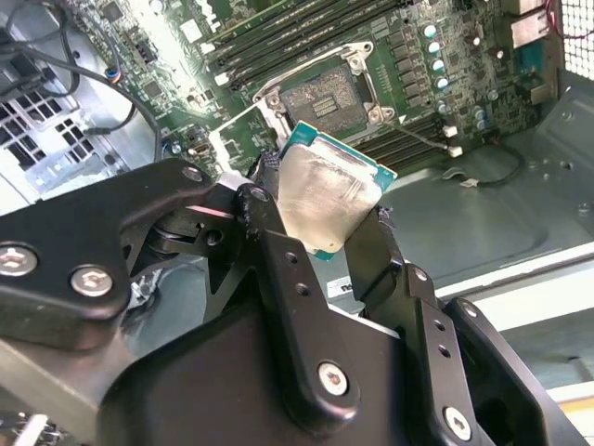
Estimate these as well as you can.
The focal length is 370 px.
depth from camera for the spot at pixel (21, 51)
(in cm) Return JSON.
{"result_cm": 24.1}

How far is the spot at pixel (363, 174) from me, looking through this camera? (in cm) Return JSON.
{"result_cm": 14.1}

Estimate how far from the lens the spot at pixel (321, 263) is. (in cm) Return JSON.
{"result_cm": 30.0}

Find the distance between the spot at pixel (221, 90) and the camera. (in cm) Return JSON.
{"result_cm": 29.9}

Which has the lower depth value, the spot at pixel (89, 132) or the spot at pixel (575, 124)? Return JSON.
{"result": "spot at pixel (575, 124)"}

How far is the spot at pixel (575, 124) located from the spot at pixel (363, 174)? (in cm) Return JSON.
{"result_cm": 18.3}

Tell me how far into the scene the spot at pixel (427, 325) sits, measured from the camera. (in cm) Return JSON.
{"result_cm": 9.1}

